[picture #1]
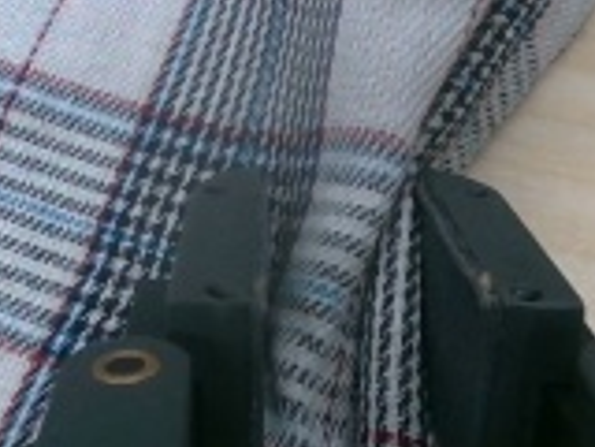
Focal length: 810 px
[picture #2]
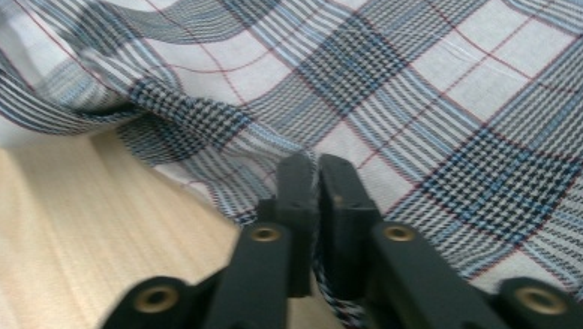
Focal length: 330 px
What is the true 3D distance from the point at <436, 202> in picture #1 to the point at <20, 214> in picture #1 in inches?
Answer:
1.9 inches
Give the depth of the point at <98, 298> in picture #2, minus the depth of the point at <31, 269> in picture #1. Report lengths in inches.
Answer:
1.3 inches
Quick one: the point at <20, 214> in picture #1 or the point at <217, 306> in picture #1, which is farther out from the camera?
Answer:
the point at <20, 214> in picture #1
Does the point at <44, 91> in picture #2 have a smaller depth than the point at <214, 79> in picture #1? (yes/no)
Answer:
no
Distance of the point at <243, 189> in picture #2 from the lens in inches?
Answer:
5.2 inches
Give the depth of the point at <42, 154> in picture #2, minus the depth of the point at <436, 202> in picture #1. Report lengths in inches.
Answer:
3.0 inches
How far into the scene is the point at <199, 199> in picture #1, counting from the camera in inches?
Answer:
3.3 inches
